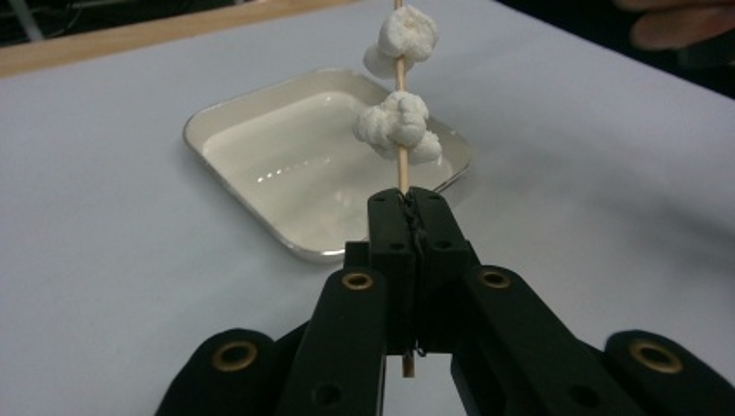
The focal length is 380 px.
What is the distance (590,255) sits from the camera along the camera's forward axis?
232 millimetres

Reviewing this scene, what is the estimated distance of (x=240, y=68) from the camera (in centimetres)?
33.2

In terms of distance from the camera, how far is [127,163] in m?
0.240

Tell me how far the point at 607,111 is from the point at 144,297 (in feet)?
1.315

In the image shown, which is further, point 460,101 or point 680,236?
point 460,101

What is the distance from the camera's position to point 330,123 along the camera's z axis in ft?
0.948

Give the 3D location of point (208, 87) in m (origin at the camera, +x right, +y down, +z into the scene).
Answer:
(-0.130, -0.099, 0.307)

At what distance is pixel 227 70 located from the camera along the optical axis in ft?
1.077

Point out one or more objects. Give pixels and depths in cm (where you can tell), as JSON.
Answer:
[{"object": "thin wooden skewer", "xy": [401, 170]}, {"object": "shallow white tray", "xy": [260, 108], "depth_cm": 28.1}]

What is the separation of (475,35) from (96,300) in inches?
17.36

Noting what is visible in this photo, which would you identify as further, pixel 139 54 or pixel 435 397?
pixel 139 54

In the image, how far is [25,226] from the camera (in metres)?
0.200

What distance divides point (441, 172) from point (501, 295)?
204 mm

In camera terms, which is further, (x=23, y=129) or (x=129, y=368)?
(x=23, y=129)

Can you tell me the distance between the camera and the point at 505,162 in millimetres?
285

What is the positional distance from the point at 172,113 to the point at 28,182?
0.098 meters

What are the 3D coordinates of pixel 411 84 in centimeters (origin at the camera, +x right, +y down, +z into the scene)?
(4.1, -11.5, 34.7)

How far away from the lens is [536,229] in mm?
241
